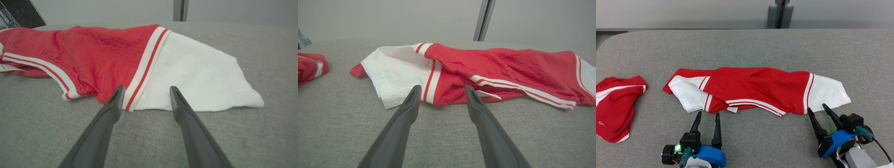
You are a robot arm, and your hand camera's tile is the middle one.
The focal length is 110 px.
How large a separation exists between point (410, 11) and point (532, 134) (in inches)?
25.27

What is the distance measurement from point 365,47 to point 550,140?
38.9 cm

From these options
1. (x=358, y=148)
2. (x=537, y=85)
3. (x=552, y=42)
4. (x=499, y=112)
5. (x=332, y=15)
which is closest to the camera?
(x=358, y=148)

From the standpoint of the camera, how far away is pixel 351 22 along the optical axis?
22.58 inches

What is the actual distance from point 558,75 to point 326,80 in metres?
0.379

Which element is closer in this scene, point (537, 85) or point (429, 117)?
point (429, 117)

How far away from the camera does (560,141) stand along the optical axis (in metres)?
0.126

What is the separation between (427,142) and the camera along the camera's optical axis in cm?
11.9

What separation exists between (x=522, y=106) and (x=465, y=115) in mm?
85

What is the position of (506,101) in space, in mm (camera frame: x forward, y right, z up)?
(163, 87, -30)

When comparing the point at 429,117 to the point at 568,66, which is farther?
the point at 568,66

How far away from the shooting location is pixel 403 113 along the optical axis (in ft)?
0.239

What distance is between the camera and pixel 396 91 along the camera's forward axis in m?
0.139

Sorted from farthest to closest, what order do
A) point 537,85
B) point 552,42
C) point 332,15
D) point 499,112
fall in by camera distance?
point 552,42 > point 332,15 > point 537,85 > point 499,112

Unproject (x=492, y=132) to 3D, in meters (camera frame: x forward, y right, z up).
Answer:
(0.063, 0.025, -0.029)

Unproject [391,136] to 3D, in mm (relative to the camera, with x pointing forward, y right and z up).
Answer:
(60, -29, -30)

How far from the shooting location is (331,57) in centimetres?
23.2

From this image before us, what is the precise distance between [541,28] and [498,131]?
0.812 metres

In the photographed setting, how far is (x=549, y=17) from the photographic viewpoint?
1.890ft

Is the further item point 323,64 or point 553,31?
point 553,31

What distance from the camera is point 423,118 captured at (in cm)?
13.8

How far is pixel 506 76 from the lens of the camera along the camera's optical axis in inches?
6.74
